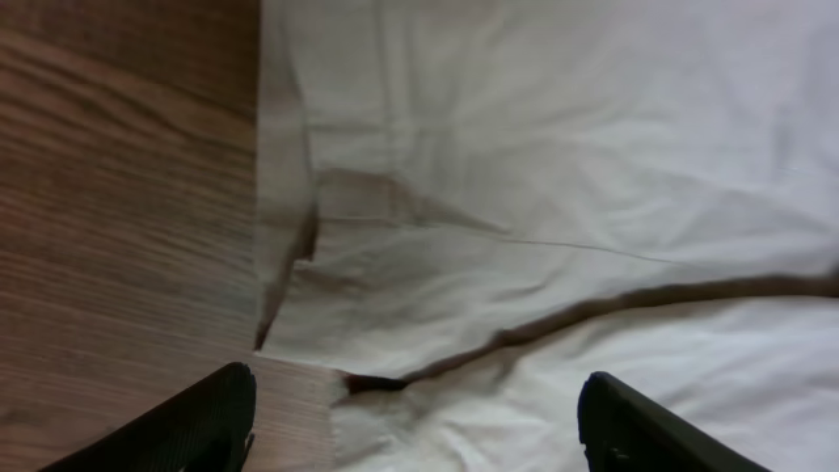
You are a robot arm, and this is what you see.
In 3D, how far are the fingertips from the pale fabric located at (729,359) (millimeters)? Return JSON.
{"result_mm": 190}

